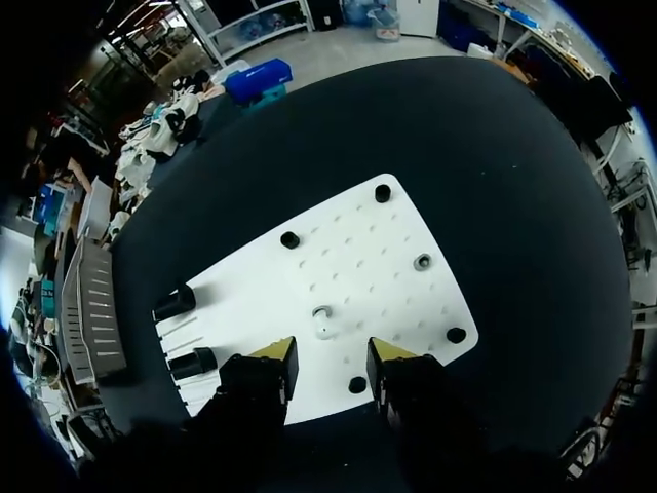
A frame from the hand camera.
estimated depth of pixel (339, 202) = 170 millimeters.
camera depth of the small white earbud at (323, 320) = 152 millimeters.
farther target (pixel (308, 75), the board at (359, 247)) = Pixel (308, 75).
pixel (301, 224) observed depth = 172 millimeters.
